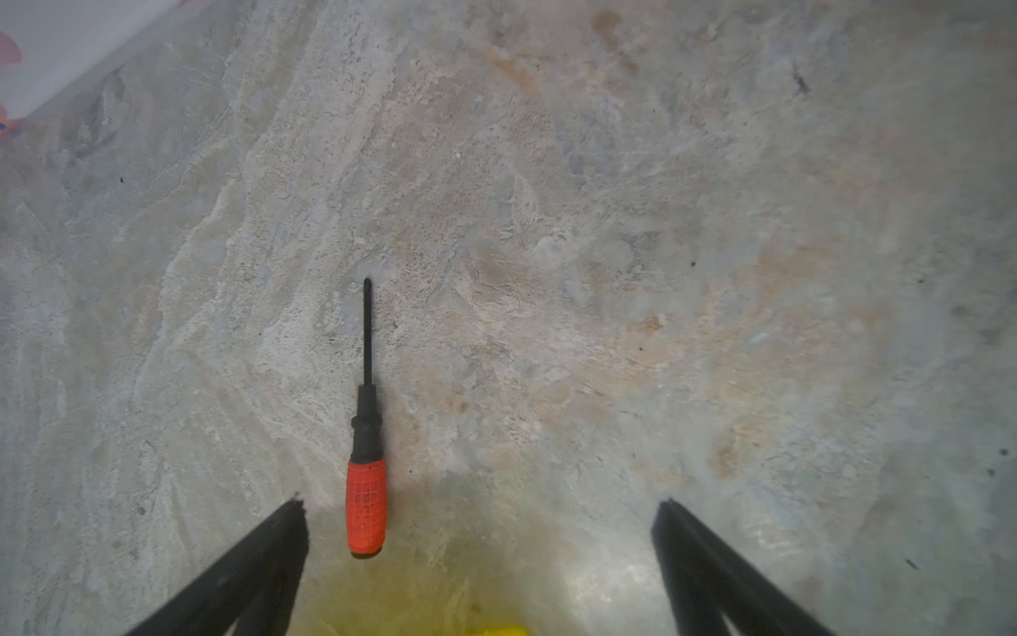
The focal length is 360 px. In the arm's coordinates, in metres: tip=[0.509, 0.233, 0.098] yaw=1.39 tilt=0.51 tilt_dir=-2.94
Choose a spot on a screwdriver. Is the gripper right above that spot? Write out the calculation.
Screwdriver: at (366, 434)
Going straight down, the gripper lands at: (515, 427)
Offset right in the picture ≈ -0.071 m
Offset up in the picture ≈ -0.004 m
Picture right, in the arm's axes = (cos(yaw), sin(yaw)) = (cos(1.39), sin(1.39)) = (0.180, 0.984)
Picture up, in the arm's axes = (-sin(yaw), cos(yaw)) = (-0.984, 0.180)
Move = offset right × picture right + offset up × picture up = -0.071 × (0.180, 0.984) + (-0.004) × (-0.984, 0.180) = (-0.009, -0.071) m
Goal = tip + move = (0.509, 0.233) + (-0.009, -0.071) = (0.500, 0.162) m
Distance to move = √((-0.009)² + (-0.071)²) = 0.072 m
Lined up (within 0.02 m)? 0.072 ≥ 0.02, so no
